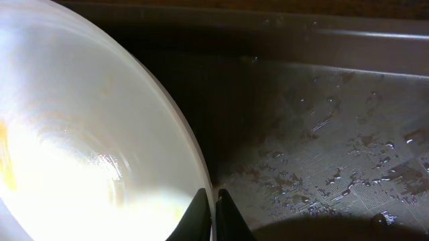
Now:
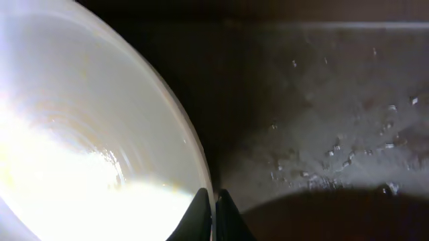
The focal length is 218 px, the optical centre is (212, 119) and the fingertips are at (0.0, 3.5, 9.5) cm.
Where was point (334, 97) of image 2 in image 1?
[337, 131]
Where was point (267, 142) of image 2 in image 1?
[272, 168]
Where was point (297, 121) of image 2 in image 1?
[301, 150]
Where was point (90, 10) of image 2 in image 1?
[111, 36]
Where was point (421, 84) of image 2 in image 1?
[415, 126]
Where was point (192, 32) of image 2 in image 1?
[210, 63]
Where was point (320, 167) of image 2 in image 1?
[320, 194]
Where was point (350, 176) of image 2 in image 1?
[349, 204]
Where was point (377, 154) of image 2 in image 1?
[374, 186]
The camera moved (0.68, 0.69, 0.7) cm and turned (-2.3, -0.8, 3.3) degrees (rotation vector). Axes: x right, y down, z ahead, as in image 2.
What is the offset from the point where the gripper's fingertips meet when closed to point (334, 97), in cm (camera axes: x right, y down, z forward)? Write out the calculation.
In image 1: (337, 131)
Lens distortion: small
Without the rotation = (337, 131) rotated by (2.3, 0.8, -3.3) degrees = (341, 115)
Shift in y = 115 - 97 = 18 px
Pixels from centre = 115 - 119 = -4 px
Depth = (focal length * move down - pixels from centre * move ahead) / shift = (218 * 0.69 - (-4) * 0.7) / 18 = (150.42 - (-2.8)) / 18 = 153.22 / 18 = 8.5 cm
Right of the camera = (x - centre x) * depth / focal length = (334 - 212) * 8.5 / 218 = 4.8 cm
Down from the camera = (y - centre y) * depth / focal length = (97 - 119) * 8.5 / 218 = -0.9 cm
Offset = (right, down, depth) - fingertips = (4.8, -0.9, 8.5) - (0.0, 3.5, 9.5) = (4.8, -4.4, -1.0) cm
Between the fingers? no
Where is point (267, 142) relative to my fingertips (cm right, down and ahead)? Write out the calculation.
In image 1: (272, 168)
Lens distortion: small
Without the rotation = (272, 168) rotated by (2.3, 0.8, -3.3) degrees = (277, 155)
Shift in y = 155 - 142 = 13 px
Pixels from centre = 155 - 119 = 36 px
Depth = (focal length * move down - pixels from centre * move ahead) / shift = (218 * 0.69 - 36 * 0.7) / 13 = (150.42 - 25.2) / 13 = 125.22 / 13 = 9.6 cm
Right of the camera = (x - centre x) * depth / focal length = (267 - 212) * 9.6 / 218 = 2.4 cm
Down from the camera = (y - centre y) * depth / focal length = (142 - 119) * 9.6 / 218 = 1.0 cm
Offset = (right, down, depth) - fingertips = (2.4, 1.0, 9.6) - (0.0, 3.5, 9.5) = (2.4, -2.5, 0.1) cm
Between the fingers? no
